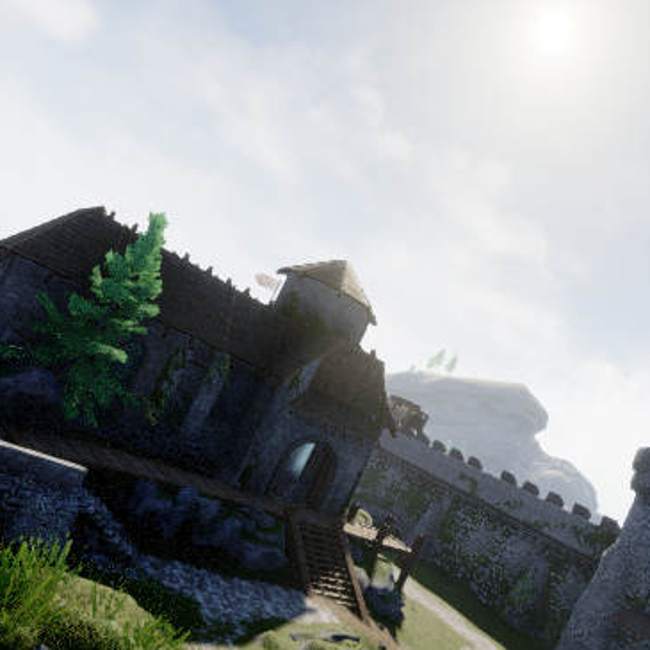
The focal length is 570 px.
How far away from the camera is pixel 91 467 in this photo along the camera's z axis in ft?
74.9

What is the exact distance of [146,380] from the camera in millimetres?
28811

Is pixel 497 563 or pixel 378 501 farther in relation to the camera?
pixel 378 501

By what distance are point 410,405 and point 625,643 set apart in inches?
1479

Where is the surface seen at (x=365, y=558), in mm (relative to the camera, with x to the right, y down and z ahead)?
(2172, 12319, 28700)

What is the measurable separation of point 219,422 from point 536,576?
29337 millimetres

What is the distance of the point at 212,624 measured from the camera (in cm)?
1763

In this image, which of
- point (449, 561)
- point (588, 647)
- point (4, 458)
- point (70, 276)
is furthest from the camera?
point (449, 561)

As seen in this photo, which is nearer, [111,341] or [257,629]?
[257,629]

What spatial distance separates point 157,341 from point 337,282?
414 inches

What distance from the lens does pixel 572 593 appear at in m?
39.9

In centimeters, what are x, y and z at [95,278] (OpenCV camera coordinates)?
(-891, -161, 2514)

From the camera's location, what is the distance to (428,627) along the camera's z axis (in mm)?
31822

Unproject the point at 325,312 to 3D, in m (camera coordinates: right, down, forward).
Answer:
(0.21, -0.53, 33.55)

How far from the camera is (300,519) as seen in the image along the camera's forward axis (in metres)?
27.2

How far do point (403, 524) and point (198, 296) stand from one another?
37.8m

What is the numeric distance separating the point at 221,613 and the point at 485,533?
1434 inches

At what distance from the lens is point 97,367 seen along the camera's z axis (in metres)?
25.1

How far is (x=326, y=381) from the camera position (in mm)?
30122

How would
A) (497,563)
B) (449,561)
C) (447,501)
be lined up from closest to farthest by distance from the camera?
(497,563) → (449,561) → (447,501)

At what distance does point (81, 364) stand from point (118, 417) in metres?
5.14

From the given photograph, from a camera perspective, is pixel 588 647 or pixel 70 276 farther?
pixel 588 647

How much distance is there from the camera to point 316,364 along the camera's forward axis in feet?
97.0
